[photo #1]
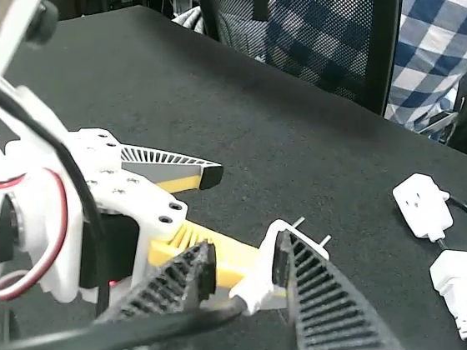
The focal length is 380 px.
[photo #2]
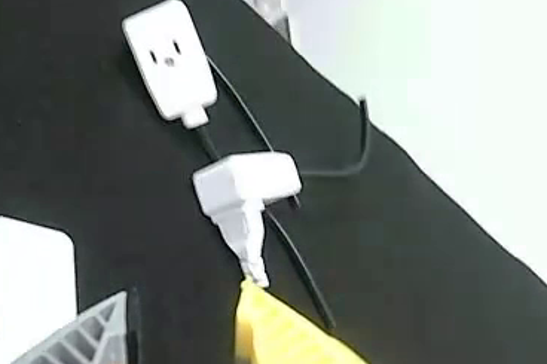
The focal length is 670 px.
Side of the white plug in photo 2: left.
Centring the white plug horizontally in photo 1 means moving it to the left.
